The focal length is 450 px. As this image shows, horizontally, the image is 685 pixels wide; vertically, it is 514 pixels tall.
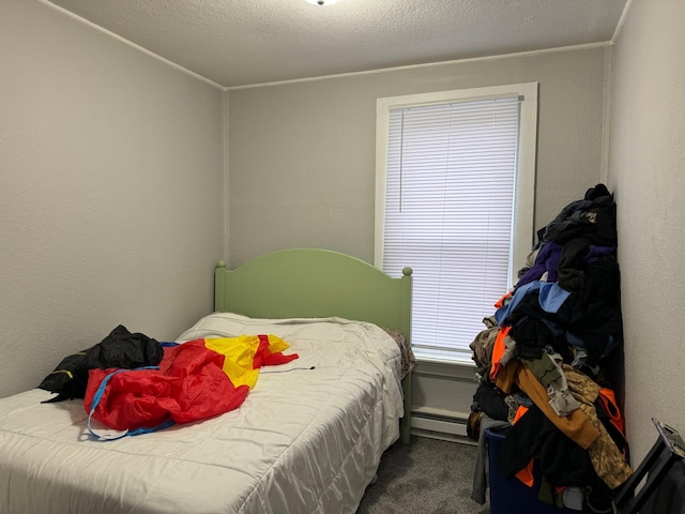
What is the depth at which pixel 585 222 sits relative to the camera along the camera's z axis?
2082 millimetres

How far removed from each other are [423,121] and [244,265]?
1.59 m

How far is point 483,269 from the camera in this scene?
283 centimetres

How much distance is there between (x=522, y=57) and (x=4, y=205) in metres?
2.81

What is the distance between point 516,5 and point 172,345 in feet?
8.18

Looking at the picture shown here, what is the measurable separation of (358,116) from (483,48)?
877 millimetres

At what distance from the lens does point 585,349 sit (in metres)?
1.84

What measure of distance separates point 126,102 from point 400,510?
8.53 ft

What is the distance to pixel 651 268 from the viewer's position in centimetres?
149

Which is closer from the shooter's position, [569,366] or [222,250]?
[569,366]

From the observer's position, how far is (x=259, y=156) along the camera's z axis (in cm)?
338

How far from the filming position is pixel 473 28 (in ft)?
7.75

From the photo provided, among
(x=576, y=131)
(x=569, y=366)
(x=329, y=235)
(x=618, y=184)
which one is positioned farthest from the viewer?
(x=329, y=235)

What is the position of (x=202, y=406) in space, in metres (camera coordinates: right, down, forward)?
(-0.54, 0.57, 1.75)

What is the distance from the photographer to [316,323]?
9.55 ft

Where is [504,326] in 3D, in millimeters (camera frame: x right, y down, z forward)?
(720, 306, 2020)

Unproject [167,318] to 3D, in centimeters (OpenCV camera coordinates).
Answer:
(-113, 40, 294)

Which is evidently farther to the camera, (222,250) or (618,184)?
(222,250)

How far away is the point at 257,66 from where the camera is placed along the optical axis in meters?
2.96

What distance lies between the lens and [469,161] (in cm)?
282

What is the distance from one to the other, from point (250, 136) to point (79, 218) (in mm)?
1442

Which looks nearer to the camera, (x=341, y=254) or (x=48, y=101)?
(x=48, y=101)

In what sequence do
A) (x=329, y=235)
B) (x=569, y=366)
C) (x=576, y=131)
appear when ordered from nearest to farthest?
(x=569, y=366)
(x=576, y=131)
(x=329, y=235)
